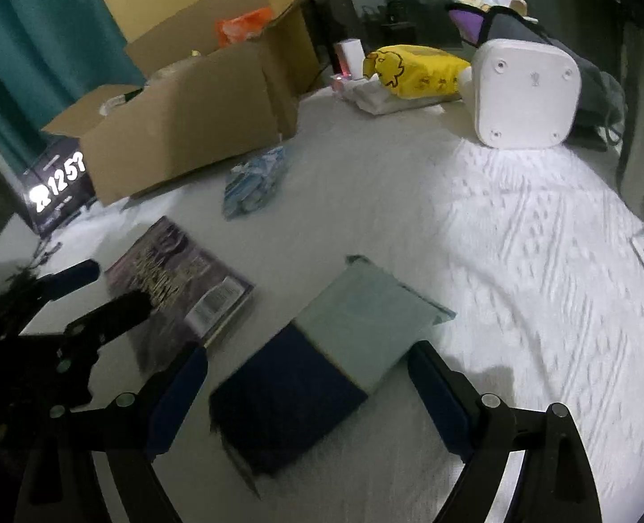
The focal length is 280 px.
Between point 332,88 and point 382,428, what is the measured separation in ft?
1.44

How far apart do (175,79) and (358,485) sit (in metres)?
0.34

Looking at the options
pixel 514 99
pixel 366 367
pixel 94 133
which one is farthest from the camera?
pixel 94 133

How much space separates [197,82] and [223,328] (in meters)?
0.23

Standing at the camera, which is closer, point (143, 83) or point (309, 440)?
point (309, 440)

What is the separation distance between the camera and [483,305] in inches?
4.67

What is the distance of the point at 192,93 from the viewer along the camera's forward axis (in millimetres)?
213

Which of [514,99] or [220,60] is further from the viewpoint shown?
[220,60]

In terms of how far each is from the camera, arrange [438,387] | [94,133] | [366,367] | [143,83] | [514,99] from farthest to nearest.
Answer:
[143,83] → [94,133] → [514,99] → [366,367] → [438,387]

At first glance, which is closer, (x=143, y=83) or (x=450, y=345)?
(x=450, y=345)

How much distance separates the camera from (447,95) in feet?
0.80

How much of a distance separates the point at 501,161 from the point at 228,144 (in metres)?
0.25

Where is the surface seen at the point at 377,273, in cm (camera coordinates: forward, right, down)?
(13.8, 2.8, 0.6)

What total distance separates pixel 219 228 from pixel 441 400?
7.96 inches

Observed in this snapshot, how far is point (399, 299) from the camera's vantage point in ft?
0.41

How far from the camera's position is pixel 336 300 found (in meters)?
0.13

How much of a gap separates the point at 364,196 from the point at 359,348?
11.6cm

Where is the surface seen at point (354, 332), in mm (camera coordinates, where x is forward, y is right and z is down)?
(118, 14, 31)

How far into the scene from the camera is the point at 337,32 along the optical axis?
27.8cm

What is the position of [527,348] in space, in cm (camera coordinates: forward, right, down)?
(9.7, 9.7, 4.0)

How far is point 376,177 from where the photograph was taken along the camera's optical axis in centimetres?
20.1

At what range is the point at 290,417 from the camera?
0.10 meters

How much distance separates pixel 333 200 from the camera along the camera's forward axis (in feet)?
0.65
